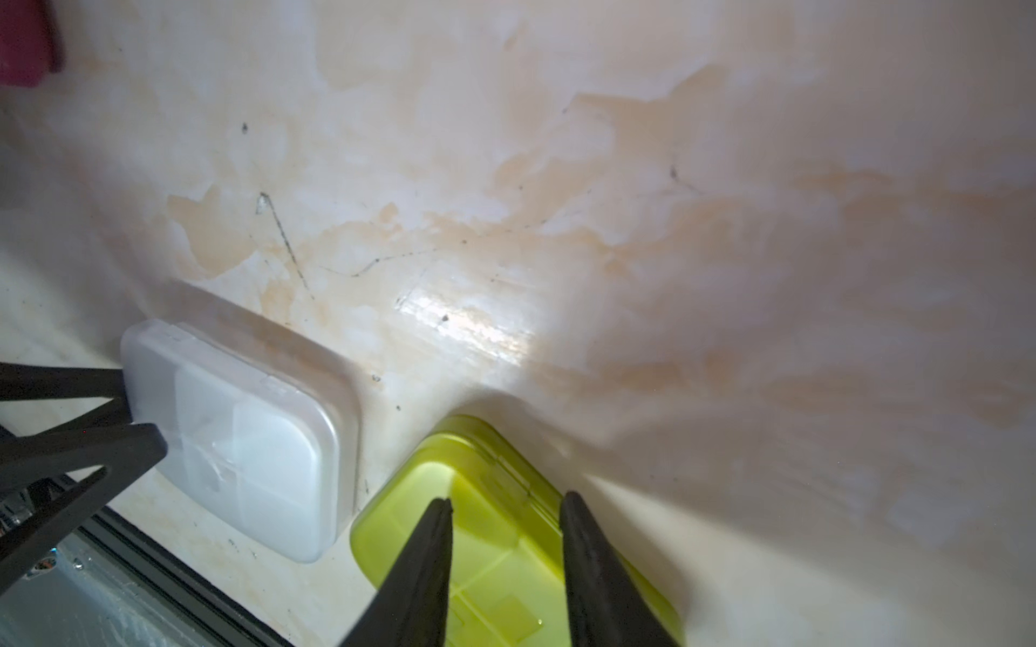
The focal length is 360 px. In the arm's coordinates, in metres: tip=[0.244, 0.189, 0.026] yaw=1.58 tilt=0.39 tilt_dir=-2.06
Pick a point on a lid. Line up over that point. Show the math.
Lid: pixel (260, 459)
Where the gripper would land: (511, 518)
Error right in the picture ≈ -0.095 m
Error up in the picture ≈ -0.007 m (as if seen from straight overhead; perspective puts the point's pixel above the landing spot)
Picture right, in the arm's axes = (cos(yaw), sin(yaw)) = (cos(1.58), sin(1.58)) = (-0.009, 1.000)
Picture up, in the arm's axes = (-sin(yaw), cos(yaw)) = (-1.000, -0.009)
Move = error right × picture right + error up × picture up = -0.095 × (-0.009, 1.000) + (-0.007) × (-1.000, -0.009) = (0.008, -0.095) m
New position = tip + move = (0.244, 0.189) + (0.008, -0.095) = (0.252, 0.094) m
Length of the move = √(0.008² + (-0.095)²) = 0.095 m
Lined up before moving (within 0.02 m)? 0.095 ≥ 0.02, so no
